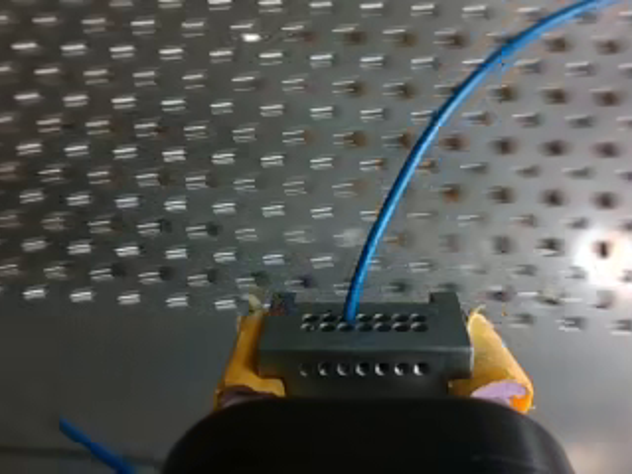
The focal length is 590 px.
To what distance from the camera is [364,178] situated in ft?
0.780

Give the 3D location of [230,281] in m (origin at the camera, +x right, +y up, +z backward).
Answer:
(-0.035, -0.018, -0.245)

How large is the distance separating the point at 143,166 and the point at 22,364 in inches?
3.85

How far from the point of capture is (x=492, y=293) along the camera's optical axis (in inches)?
9.24

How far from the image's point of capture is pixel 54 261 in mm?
252

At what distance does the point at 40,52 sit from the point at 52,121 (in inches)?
1.08

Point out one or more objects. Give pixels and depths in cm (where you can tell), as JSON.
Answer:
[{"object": "grey connector", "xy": [364, 348], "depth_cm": 11.3}, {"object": "thin blue cable", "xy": [394, 186]}]

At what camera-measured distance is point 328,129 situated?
23.8 cm

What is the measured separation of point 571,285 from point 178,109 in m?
0.172

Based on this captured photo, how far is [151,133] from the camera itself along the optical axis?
0.245 meters

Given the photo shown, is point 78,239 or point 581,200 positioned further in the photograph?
point 78,239

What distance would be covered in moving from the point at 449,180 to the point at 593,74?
0.068 meters

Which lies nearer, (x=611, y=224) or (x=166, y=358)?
(x=611, y=224)

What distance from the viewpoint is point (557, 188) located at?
0.755 ft

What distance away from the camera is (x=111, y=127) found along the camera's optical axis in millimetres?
247

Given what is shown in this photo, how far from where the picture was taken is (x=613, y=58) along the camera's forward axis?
226mm

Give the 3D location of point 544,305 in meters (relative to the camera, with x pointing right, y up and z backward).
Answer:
(0.091, -0.027, -0.233)
